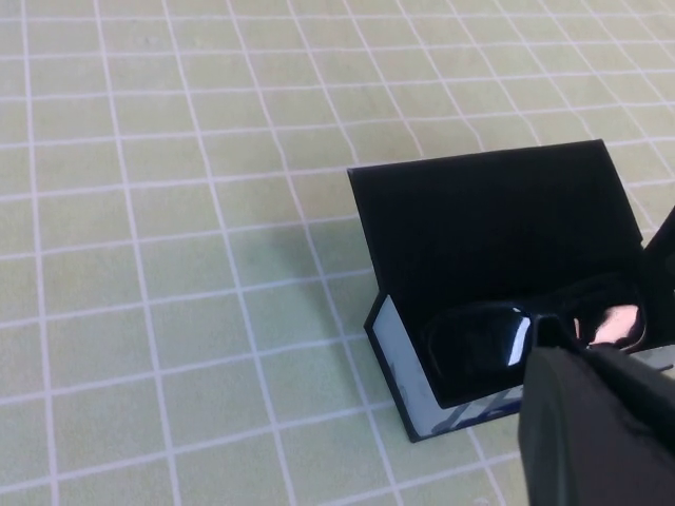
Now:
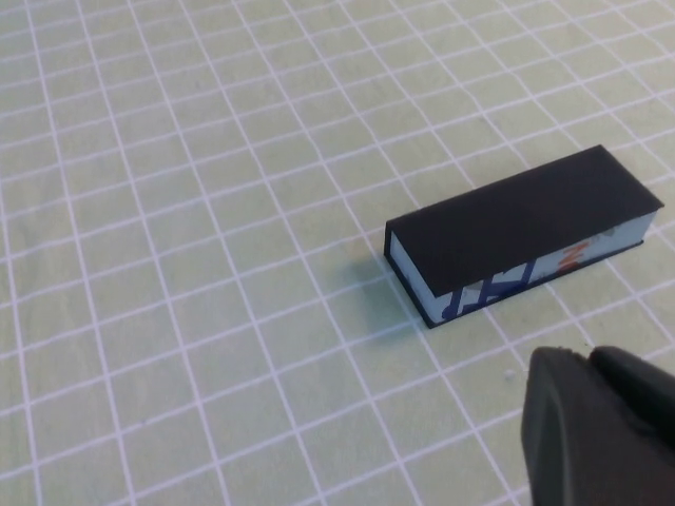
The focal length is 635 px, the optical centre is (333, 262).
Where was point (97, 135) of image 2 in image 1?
[1, 75]
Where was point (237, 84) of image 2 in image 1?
[198, 53]
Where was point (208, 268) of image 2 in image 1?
[110, 284]
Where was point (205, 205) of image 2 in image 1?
[124, 196]
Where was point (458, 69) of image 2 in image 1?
[463, 98]
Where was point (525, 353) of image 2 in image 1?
[504, 480]
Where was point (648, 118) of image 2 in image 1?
[667, 205]
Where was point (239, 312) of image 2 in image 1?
[141, 355]
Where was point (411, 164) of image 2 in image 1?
hidden
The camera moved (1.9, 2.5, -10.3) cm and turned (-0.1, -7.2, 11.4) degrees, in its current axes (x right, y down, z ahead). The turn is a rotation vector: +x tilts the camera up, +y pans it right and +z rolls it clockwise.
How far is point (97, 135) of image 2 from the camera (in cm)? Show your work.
Match in image 1: (1, 75)
Lens distortion: small
Corrected for the turn = (1, 75) rotated by (0.1, 7.2, -11.4) degrees = (68, 142)
Shift in x = 68 − 97 = -29 px
Pixels from centre = 68 − 333 = -265 px
Depth = (focal length × move right − pixels from centre × move ahead) / shift = (635 × 1.9 − (-265) × (-10.3)) / (-29) = (1206.5 − 2729.5) / (-29) = -1523 / (-29) = 52.5 cm
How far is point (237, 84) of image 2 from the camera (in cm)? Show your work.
Match in image 1: (198, 53)
Lens distortion: small
Corrected for the turn = (198, 53) rotated by (0.1, 7.2, -11.4) degrees = (241, 79)
Shift in y = 79 − 84 = -5 px, too small to triangulate
Estimated depth ≈ 56.2 cm
